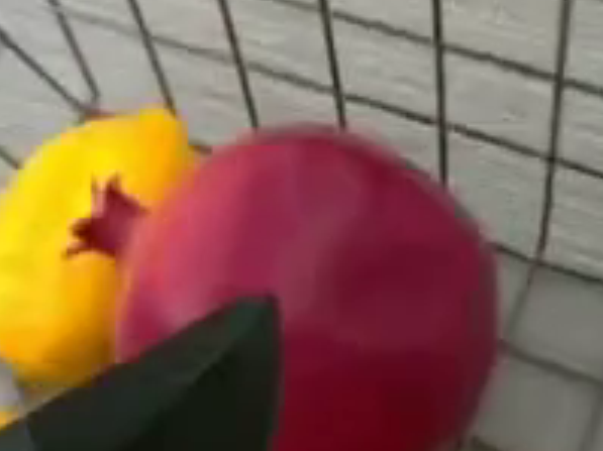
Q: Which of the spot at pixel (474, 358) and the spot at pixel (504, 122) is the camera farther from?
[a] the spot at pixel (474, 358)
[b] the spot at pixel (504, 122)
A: b
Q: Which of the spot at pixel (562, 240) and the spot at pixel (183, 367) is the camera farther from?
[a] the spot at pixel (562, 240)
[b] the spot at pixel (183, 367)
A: a
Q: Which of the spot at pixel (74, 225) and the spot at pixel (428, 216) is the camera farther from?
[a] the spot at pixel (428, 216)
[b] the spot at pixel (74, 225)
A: b
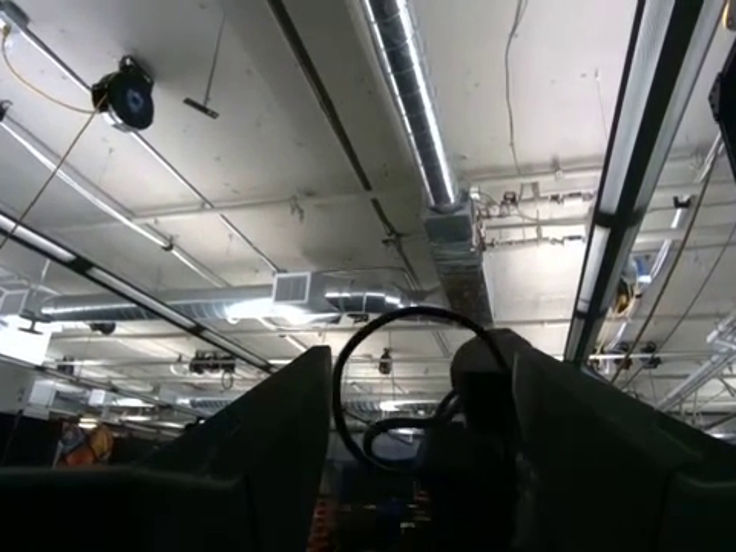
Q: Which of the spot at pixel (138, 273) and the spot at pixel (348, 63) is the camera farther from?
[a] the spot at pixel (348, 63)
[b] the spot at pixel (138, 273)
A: b
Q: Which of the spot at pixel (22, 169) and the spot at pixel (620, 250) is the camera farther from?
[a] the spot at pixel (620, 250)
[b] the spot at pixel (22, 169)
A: b
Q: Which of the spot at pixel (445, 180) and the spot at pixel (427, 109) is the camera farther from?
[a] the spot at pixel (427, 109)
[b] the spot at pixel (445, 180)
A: b
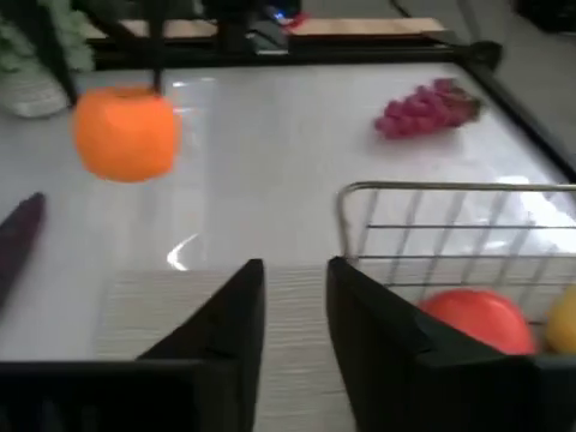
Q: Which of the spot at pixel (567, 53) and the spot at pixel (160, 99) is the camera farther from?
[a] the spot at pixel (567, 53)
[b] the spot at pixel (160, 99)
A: a
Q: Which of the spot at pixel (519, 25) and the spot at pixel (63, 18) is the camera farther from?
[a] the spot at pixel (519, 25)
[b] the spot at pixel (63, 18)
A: a
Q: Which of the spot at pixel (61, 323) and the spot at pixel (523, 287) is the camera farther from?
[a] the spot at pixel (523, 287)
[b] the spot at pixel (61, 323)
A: a
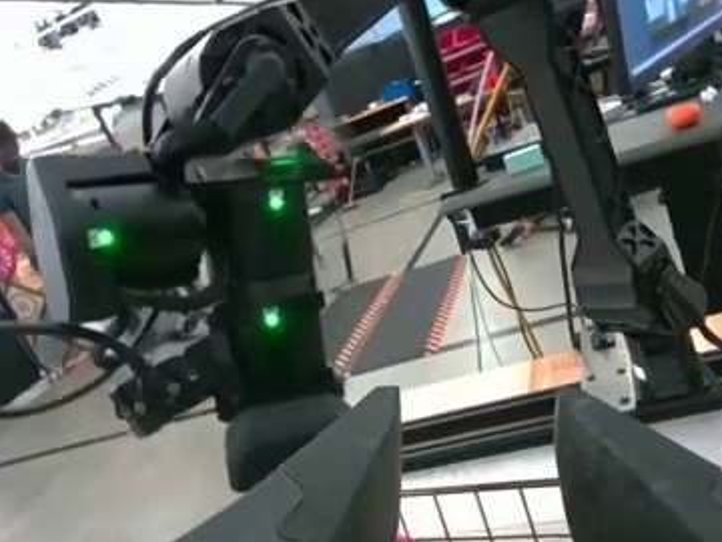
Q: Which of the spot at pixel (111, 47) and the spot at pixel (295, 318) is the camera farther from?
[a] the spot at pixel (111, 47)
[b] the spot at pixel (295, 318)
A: a
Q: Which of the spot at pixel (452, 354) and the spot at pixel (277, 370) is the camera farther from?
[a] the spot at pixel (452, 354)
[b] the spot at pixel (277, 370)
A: a
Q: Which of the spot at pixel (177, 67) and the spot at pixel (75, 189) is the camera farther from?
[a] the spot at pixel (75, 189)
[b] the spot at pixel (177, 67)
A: b
